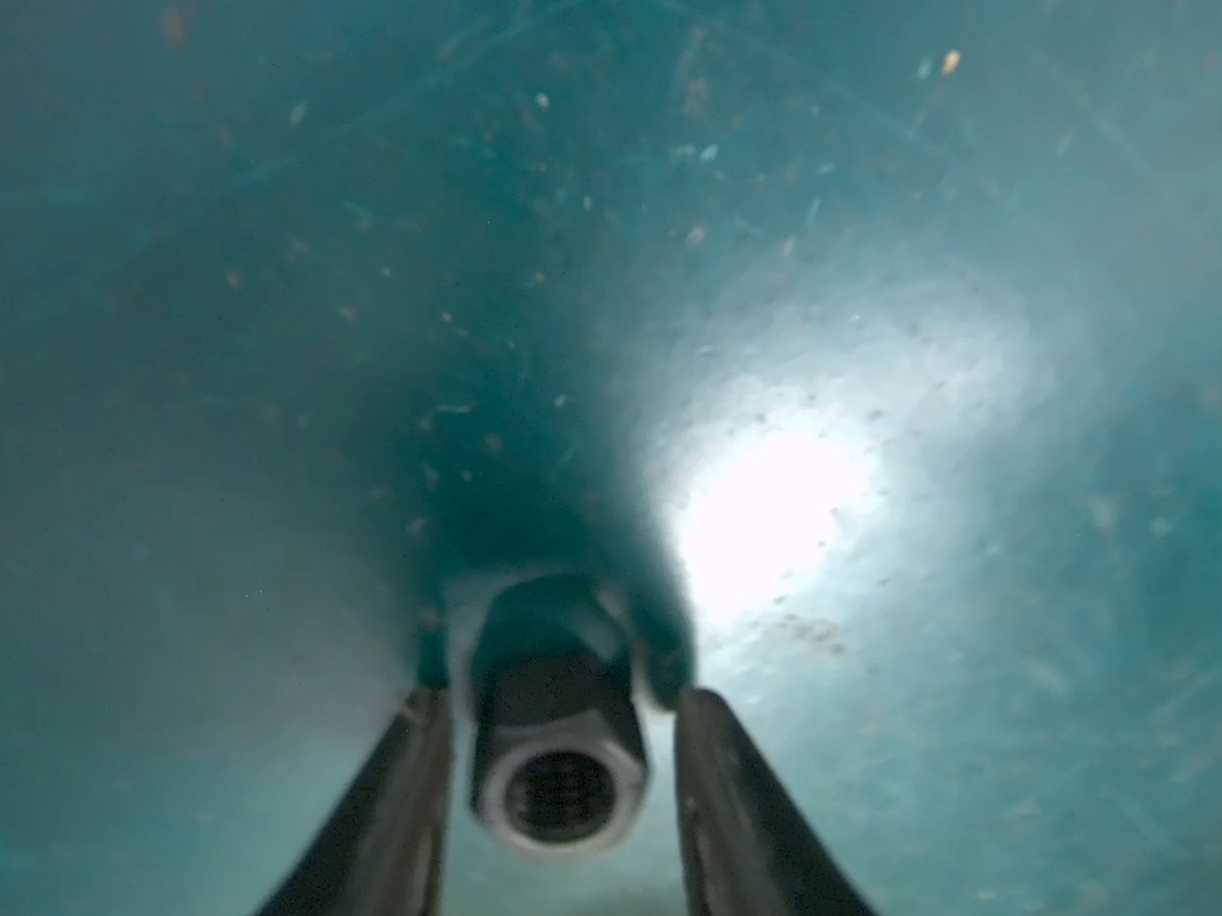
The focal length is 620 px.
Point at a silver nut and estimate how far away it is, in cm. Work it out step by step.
Pixel: (560, 766)
Endpoints: (475, 756), (645, 756)
Span in pixels = 645 - 475 = 170 px
True span ≈ 2.3 cm
Depth = focal length · true span / span in pixels = 620 · 2.3 / 170 = 8.4 cm
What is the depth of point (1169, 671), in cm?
10.2
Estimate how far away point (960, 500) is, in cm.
9.0
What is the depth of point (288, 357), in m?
0.076
